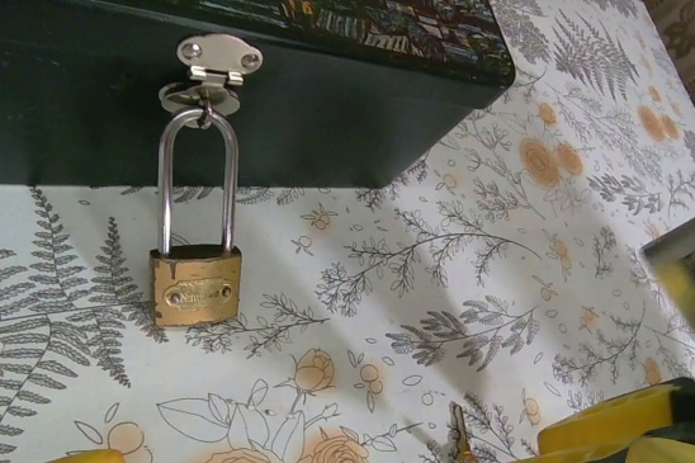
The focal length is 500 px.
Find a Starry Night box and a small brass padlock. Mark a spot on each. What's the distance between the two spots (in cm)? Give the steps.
Starry Night box: at (374, 69), depth ≈ 15.6 cm
Small brass padlock: at (197, 278), depth ≈ 16.5 cm
Gap in the image plane ≈ 8.9 cm
Depth gap = 16.5 - 15.6 = 0.9 cm
Straight-line distance = √(gap in the image plane² + depth gap²) = √(8.9² + 0.9²) = 8.9 cm
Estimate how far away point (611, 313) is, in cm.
32.9
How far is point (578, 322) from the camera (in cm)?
30.6
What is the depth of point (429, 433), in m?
0.220
